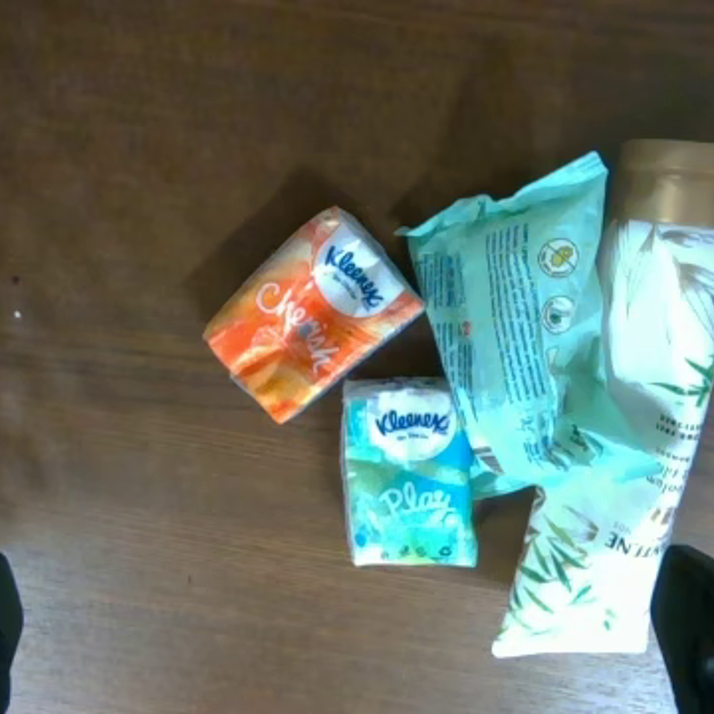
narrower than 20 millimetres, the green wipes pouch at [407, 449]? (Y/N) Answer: N
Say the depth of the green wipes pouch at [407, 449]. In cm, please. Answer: 25.2 centimetres
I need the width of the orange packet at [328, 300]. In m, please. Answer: 0.053 metres
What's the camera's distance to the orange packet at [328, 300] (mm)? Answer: 249 millimetres
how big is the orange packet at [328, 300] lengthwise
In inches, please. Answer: 3.0 inches
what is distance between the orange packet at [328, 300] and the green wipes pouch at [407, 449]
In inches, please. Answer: 2.6 inches
